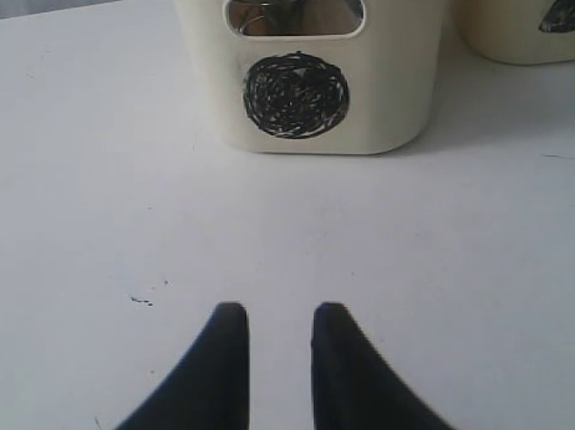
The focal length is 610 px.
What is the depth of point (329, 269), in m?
0.34
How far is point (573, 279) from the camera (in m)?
0.32
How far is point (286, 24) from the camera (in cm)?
39.0
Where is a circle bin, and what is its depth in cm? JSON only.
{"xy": [339, 81], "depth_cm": 37.6}
